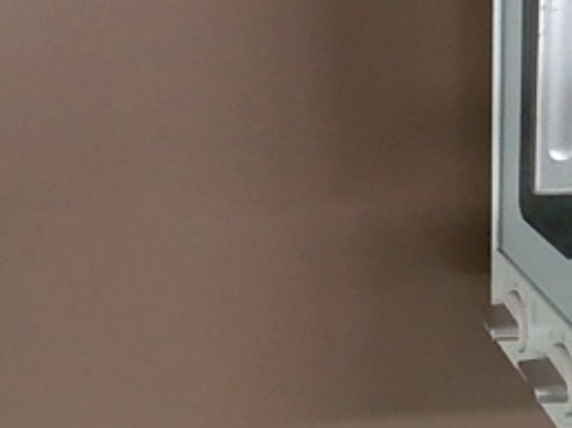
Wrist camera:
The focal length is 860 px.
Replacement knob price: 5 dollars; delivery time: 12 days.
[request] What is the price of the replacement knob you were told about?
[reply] 5 dollars
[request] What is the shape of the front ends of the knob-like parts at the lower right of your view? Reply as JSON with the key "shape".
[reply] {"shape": "round"}
[request] For this image, determine the depth of the spot at pixel 435,242.
[reply] It's 612 millimetres away.
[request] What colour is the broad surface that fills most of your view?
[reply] Brown
[request] Where along the depth axis is the spot at pixel 313,258, counting from the camera?
[reply] Somewhere near 607 millimetres.
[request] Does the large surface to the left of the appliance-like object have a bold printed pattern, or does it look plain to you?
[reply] It looks plain, with only soft shading and darker shadow near the object.
[request] Which one is less deep in the scene, the spot at pixel 533,236 or the spot at pixel 207,409?
[reply] The spot at pixel 533,236, I think.
[request] How do the spot located at 548,49 and the spot at pixel 220,291 compare, which is closer to the camera?
[reply] The spot located at 548,49 is nearer.
